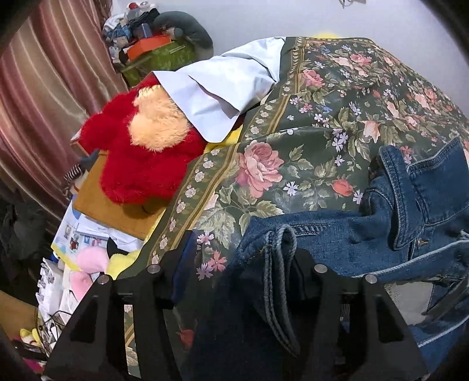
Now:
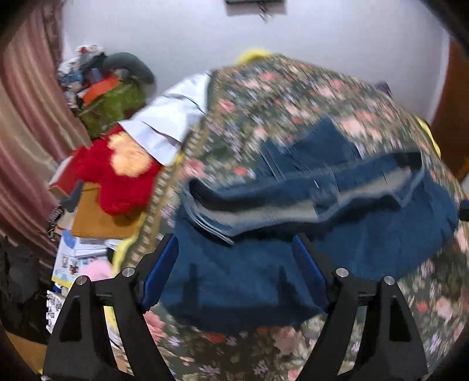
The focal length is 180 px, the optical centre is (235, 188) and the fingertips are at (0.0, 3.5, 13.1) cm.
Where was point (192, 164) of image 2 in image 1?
[260, 153]
